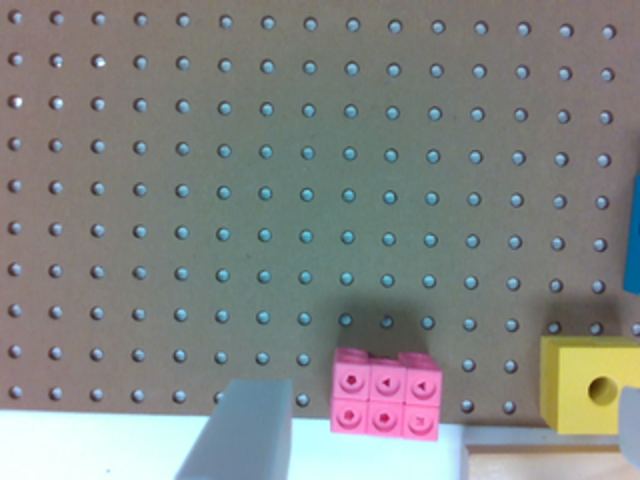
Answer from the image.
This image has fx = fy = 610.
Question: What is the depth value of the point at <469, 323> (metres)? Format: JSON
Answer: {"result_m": 0.371}

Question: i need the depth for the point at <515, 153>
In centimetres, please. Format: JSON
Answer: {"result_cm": 36.5}

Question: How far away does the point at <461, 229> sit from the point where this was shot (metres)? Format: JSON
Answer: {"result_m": 0.366}

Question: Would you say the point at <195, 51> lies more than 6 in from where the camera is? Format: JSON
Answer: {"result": true}

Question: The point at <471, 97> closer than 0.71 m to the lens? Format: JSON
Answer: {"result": true}

